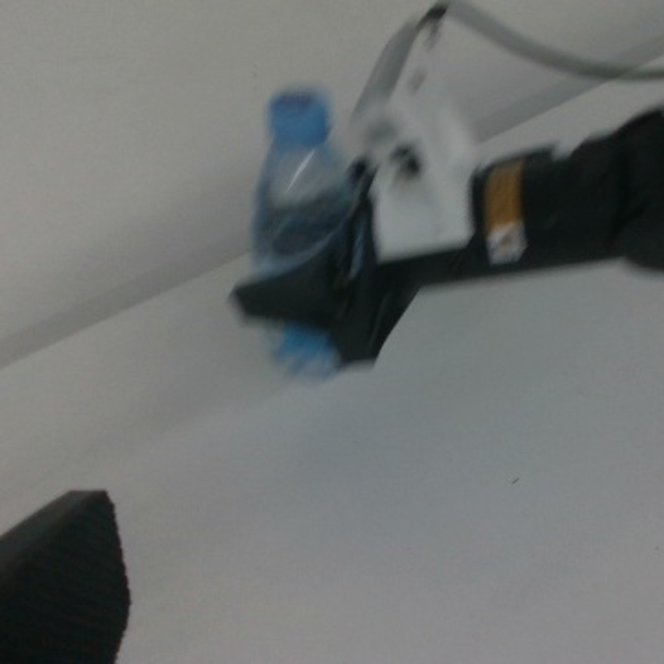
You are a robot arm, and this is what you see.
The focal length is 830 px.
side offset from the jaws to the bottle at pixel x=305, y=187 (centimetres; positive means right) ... -5.9
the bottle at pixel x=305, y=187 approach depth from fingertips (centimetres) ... 32.8
